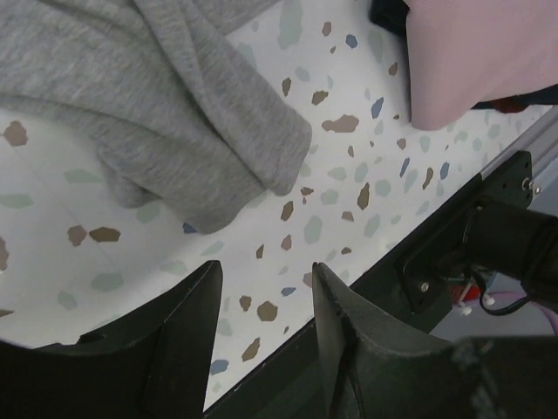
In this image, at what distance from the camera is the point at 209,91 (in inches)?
6.46

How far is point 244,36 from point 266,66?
2.0 cm

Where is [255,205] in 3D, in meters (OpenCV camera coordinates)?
(-0.018, -0.004, 0.214)

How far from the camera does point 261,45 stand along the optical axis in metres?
0.19

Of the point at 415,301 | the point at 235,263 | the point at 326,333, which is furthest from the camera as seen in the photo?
the point at 415,301

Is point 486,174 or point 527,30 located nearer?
point 527,30

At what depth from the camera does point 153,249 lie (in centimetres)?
18.8

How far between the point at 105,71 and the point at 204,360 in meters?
0.12

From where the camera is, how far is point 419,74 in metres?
0.22

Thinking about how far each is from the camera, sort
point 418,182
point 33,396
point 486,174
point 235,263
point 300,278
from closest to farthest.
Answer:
point 33,396 → point 235,263 → point 300,278 → point 418,182 → point 486,174

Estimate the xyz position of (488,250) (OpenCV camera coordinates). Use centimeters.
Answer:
(18.0, 3.3, 29.8)

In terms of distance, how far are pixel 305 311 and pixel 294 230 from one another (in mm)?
70

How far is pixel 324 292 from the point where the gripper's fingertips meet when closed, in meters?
0.05

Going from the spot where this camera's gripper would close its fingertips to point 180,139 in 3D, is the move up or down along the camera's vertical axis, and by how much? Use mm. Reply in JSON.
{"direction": "up", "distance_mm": 58}

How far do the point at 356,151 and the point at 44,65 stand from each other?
0.605 ft

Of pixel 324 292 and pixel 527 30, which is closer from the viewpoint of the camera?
pixel 324 292

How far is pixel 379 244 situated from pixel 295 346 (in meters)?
0.11

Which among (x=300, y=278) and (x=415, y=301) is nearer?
(x=300, y=278)

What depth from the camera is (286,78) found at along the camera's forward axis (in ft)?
0.66

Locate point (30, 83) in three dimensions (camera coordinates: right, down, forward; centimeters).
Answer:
(-9.1, -4.6, 12.1)

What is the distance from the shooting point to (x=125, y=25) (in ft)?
0.45

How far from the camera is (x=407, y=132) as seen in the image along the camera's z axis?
10.45 inches

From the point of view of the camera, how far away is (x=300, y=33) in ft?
0.65

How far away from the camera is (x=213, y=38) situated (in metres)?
0.16

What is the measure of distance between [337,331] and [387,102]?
20.5cm

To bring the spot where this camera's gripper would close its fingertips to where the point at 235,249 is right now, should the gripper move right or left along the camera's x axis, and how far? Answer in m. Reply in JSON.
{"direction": "left", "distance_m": 0.023}

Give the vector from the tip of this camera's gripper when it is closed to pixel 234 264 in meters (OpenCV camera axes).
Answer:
(-0.024, 0.009, 0.069)
